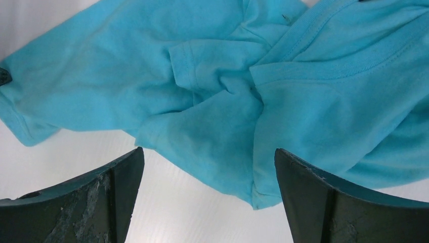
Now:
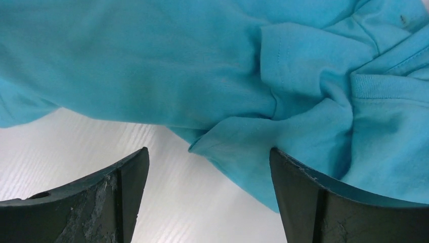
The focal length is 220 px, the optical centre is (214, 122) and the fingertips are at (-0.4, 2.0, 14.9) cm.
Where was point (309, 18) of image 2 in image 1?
[211, 33]
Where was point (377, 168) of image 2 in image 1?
[285, 141]
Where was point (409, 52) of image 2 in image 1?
[292, 42]
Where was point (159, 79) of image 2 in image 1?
[107, 97]
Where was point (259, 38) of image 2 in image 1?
[169, 56]
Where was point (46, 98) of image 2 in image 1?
[48, 122]
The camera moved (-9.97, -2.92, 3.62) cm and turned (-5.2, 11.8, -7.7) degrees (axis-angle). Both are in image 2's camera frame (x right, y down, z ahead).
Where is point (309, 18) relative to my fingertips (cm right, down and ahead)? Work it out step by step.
Match in image 1: (211, 33)
Lens distortion: small
Without the rotation = (211, 33) rotated by (5.2, -11.8, 7.7) degrees = (178, 4)
Parallax in x = 178 - 309 = -131 px
Pixels from centre = 178 - 214 = -36 px
Depth = (focal length · move right - pixels from centre · move ahead) / parallax = (220 · (-9.97) - (-36) · 3.62) / (-131) = (-2193.4 - (-130.32)) / (-131) = -2063.08 / (-131) = 15.7 cm
Right of the camera = (x - centre x) · depth / focal length = (309 - 214) · 15.7 / 220 = 6.8 cm
Down from the camera = (y - centre y) · depth / focal length = (18 - 122) · 15.7 / 220 = -7.4 cm
Offset = (right, down, depth) - fingertips = (6.8, -7.4, 15.7) - (-0.4, 2.0, 14.9) = (7.2, -9.4, 0.8) cm
If I closed now, would that point be between the fingertips? no
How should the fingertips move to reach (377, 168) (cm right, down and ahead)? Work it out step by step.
Match in image 1: (285, 141)
Lens distortion: small
Without the rotation = (285, 141) rotated by (5.2, -11.8, 7.7) degrees = (236, 127)
Parallax in x = 236 - 377 = -141 px
Pixels from centre = 236 - 214 = 22 px
Depth = (focal length · move right - pixels from centre · move ahead) / parallax = (220 · (-9.97) - 22 · 3.62) / (-141) = (-2193.4 - 79.64) / (-141) = -2273.04 / (-141) = 16.1 cm
Right of the camera ≈ 12.1 cm
Down from the camera ≈ 3.4 cm
Offset = (right, down, depth) - fingertips = (12.1, 3.4, 16.1) - (-0.4, 2.0, 14.9) = (12.5, 1.4, 1.2) cm
If I closed now, would that point be between the fingertips? no
